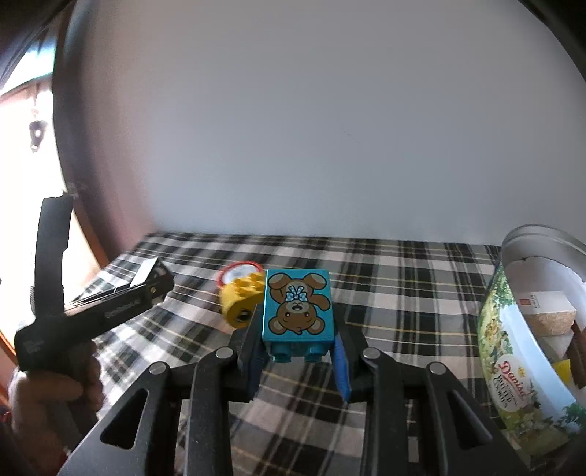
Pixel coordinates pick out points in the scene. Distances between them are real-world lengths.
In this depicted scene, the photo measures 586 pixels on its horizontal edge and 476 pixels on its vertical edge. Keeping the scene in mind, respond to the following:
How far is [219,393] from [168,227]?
20.78 inches

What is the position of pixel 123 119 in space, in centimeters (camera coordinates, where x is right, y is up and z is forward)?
(-40.7, 31.8, 35.6)

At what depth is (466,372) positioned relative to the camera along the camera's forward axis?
0.122m

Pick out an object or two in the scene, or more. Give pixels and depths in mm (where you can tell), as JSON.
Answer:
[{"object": "yellow brick", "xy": [243, 297], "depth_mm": 194}, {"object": "teal brick", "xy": [299, 305], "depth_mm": 91}, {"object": "cookie tin", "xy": [513, 329]}, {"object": "checked cloth", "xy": [403, 271], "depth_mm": 246}]

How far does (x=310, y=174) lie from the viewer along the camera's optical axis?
1.004ft

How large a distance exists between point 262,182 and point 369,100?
201 mm

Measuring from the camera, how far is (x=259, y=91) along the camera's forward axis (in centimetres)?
25.7

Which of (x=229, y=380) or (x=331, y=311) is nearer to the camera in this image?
(x=229, y=380)

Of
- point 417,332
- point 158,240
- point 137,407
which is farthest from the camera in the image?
point 158,240

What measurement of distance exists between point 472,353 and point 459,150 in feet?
0.765

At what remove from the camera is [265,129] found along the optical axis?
0.288m

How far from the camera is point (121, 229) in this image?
59.3cm

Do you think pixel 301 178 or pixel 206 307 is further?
pixel 301 178

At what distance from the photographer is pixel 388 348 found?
6.51 inches

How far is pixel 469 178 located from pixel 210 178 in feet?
1.343

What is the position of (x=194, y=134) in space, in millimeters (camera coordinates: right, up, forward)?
(-173, 205, 329)

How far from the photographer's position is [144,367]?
17.3 cm

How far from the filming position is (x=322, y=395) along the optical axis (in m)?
0.141
